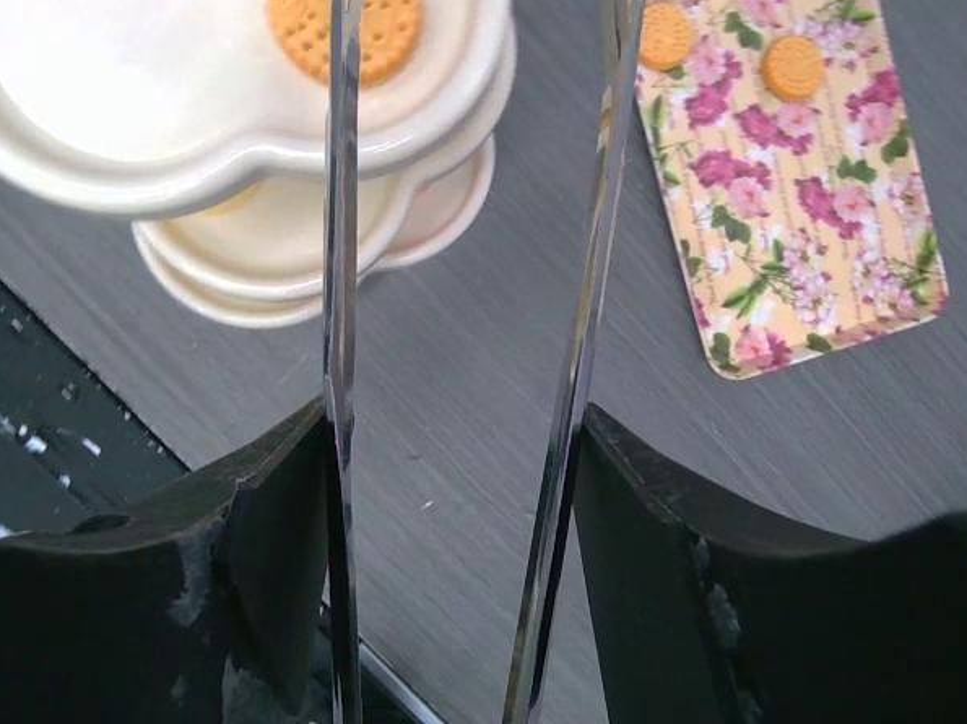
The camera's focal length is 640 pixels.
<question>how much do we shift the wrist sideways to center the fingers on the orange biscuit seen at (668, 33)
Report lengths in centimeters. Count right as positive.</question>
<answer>14.9</answer>
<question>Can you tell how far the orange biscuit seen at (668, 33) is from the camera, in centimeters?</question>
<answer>46.4</answer>
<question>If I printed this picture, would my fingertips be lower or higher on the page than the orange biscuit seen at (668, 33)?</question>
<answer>lower</answer>
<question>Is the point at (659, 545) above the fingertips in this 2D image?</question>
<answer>no</answer>
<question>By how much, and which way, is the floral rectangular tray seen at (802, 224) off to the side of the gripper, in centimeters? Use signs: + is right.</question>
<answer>26.0</answer>
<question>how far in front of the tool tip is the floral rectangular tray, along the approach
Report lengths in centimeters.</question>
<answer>29.7</answer>
